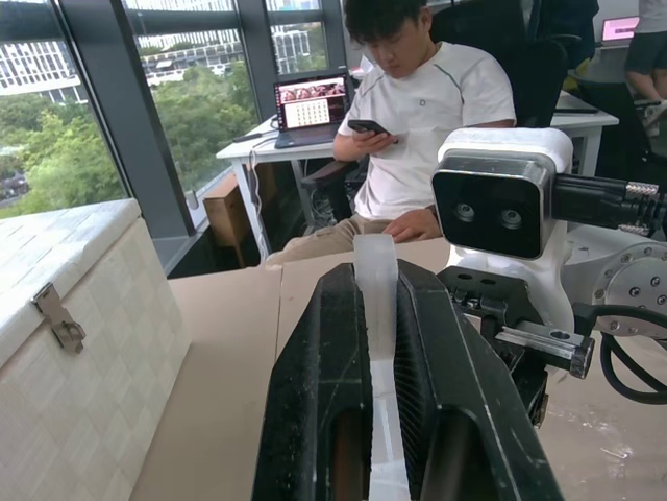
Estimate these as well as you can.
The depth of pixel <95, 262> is 32.6 cm.
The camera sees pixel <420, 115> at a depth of 101.2 cm.
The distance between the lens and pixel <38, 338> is 25.0 cm.
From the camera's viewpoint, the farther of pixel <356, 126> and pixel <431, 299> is pixel <356, 126>.
